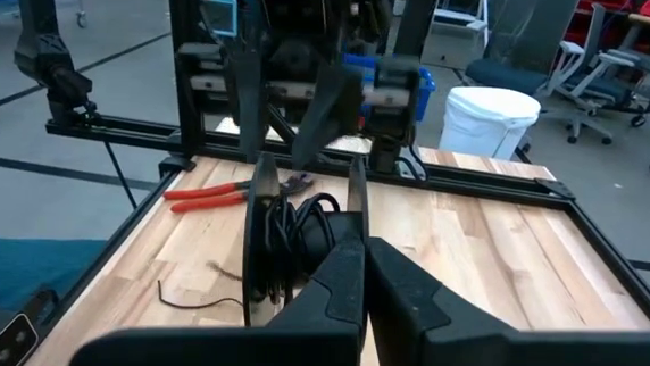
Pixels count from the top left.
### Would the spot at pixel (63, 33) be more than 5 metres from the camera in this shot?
no

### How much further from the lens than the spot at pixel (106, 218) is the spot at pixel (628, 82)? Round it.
1.7 metres

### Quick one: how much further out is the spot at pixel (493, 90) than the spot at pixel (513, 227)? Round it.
1.2 metres

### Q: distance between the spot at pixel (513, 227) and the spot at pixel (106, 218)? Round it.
1.6 metres

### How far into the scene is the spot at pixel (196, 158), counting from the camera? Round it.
0.7 metres

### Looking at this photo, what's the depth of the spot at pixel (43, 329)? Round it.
0.4 metres

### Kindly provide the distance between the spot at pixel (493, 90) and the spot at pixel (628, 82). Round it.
2.5 metres

